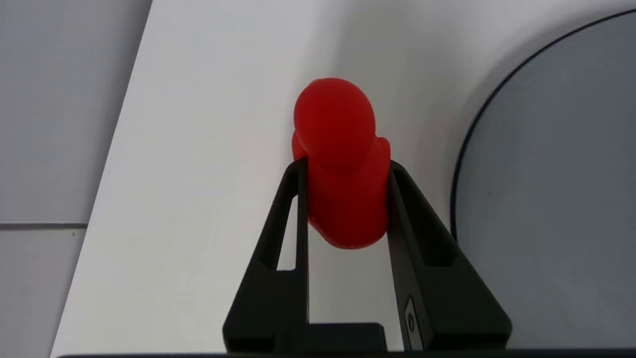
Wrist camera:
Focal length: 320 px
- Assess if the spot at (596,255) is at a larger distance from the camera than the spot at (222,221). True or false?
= False.
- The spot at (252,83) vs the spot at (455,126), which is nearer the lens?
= spot at (455,126)
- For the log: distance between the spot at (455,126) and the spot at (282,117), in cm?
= 11.6
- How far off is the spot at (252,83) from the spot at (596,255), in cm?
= 24.0
